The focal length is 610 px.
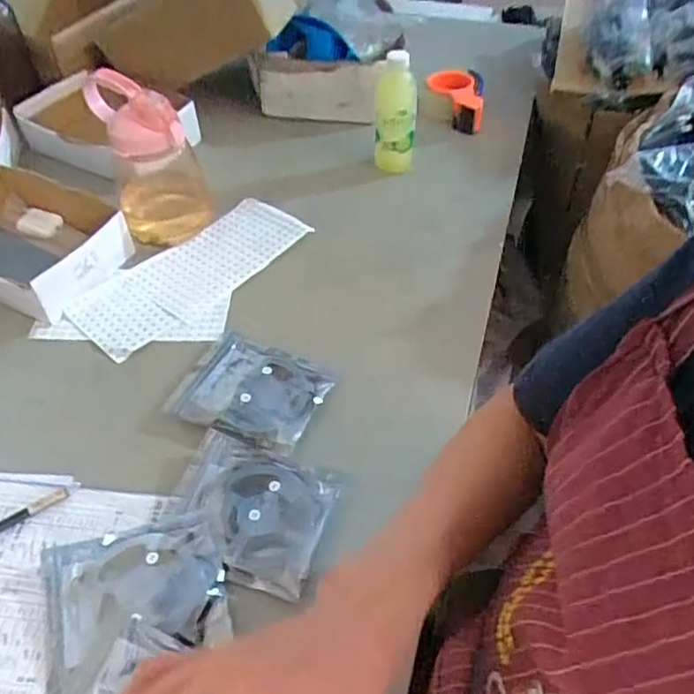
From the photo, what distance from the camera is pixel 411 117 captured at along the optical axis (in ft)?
3.020

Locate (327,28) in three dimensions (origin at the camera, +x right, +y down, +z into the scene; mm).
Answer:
(-35, -564, 1089)

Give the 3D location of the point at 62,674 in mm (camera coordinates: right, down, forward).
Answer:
(-224, 257, 483)

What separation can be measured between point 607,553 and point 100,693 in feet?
1.347

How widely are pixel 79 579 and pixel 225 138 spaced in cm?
77.6

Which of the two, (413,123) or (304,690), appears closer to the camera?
(304,690)

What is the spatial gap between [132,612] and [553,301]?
1.004m

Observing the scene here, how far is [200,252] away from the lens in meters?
0.844

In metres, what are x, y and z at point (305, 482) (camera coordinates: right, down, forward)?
(-0.040, 0.130, 0.588)

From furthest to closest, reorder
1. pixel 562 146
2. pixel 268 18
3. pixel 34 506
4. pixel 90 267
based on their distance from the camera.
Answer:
1. pixel 268 18
2. pixel 562 146
3. pixel 90 267
4. pixel 34 506

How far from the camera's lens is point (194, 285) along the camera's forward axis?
2.607ft

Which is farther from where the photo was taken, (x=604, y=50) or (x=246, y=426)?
(x=604, y=50)

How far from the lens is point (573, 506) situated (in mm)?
275

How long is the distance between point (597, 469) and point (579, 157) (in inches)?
33.05

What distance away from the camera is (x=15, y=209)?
851mm

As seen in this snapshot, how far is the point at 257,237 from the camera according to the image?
0.847m

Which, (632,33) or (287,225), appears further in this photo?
(632,33)

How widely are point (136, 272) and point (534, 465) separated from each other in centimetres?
58.5

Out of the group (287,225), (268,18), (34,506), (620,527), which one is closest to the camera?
(620,527)

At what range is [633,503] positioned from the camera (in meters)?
0.253

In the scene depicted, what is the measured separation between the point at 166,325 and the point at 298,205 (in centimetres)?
31.9

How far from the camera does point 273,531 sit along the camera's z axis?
21.91 inches

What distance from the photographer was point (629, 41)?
981 mm
